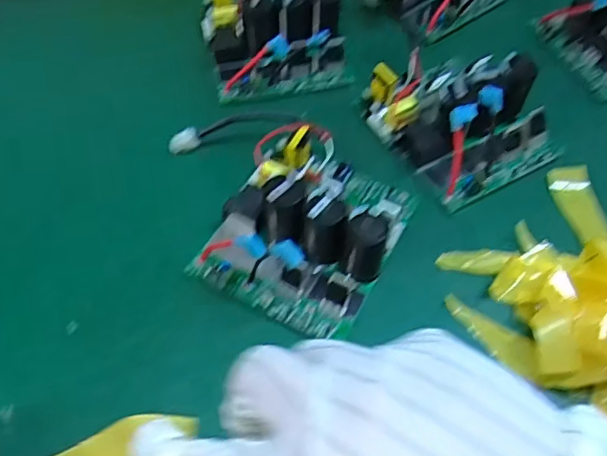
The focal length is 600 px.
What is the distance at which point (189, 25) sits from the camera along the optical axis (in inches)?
24.84

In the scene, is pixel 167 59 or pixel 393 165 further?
pixel 167 59

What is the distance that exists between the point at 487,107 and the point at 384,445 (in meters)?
0.351

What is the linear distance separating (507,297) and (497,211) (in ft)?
0.244

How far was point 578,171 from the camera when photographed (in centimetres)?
49.5

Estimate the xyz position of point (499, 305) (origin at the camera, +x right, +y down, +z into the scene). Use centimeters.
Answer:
(13.7, 5.4, 41.7)

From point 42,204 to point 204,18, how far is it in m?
0.230

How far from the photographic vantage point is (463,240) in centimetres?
44.2

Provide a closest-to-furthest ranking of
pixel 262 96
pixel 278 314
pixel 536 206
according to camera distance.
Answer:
1. pixel 278 314
2. pixel 536 206
3. pixel 262 96

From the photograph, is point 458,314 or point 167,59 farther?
point 167,59

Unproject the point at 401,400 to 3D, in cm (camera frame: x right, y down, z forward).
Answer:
(2.7, 4.8, 16.7)

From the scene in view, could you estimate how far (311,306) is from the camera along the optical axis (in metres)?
0.400

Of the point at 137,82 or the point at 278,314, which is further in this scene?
the point at 137,82

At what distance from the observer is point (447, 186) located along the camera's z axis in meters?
0.462

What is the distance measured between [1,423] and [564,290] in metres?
0.350

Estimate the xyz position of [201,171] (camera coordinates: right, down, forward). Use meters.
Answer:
(-0.088, -0.049, 0.516)

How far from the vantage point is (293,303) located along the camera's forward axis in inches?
15.87

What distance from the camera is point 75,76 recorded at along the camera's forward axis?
634mm

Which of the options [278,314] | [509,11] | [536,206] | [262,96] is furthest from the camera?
[509,11]

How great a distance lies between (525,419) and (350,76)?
16.39 inches

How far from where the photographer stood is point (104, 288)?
0.420 metres

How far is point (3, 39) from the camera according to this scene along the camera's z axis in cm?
60.8
